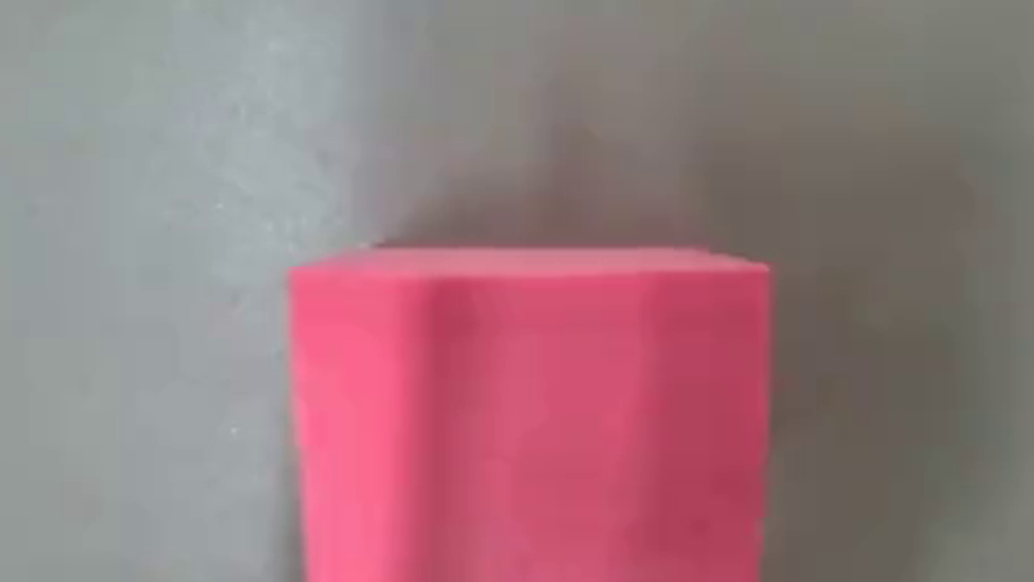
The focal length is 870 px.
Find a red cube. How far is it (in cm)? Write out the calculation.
Pixel: (529, 426)
Edge pixels: (303, 480), (764, 480)
Apparent span = 764 - 303 = 461 px
True span ≈ 6.0 cm
Distance from the camera = focal length * true span / apparent span = 870 * 6.0 / 461 = 11.3 cm
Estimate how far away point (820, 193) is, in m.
0.18
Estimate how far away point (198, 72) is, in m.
0.16
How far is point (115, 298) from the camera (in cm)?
16.4
